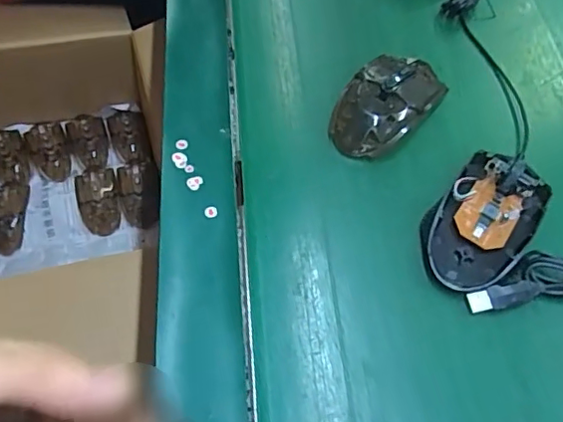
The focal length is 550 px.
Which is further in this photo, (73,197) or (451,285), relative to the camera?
(73,197)

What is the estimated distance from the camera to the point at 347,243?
0.36m

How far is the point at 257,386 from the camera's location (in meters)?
0.32

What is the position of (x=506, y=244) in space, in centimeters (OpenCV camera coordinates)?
(14.7, 2.2, 36.1)

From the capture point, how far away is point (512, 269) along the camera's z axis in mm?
340

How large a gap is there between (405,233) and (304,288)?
3.09 inches

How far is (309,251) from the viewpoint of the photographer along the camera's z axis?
357mm

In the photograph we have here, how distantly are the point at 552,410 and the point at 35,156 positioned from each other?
31.08 inches

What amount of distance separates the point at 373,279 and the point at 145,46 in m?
0.61

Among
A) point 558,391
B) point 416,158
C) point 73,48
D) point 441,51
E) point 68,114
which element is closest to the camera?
point 558,391

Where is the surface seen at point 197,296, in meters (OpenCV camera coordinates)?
(-0.050, 0.051, 0.333)

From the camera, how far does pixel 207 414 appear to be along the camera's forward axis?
29.8 centimetres

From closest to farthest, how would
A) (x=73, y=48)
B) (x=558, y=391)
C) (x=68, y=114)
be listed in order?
1. (x=558, y=391)
2. (x=73, y=48)
3. (x=68, y=114)

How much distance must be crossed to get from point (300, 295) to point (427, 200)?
11.4cm

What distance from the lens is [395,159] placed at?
1.320 feet

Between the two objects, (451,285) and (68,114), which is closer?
(451,285)

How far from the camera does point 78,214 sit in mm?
833

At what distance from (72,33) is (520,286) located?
71.9 centimetres

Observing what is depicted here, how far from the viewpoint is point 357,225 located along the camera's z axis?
37.0cm

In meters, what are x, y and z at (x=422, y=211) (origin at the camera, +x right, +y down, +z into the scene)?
(0.096, 0.000, 0.374)

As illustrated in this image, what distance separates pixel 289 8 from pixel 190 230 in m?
0.24

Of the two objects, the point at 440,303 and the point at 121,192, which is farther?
the point at 121,192

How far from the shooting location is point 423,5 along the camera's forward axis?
49.6 cm
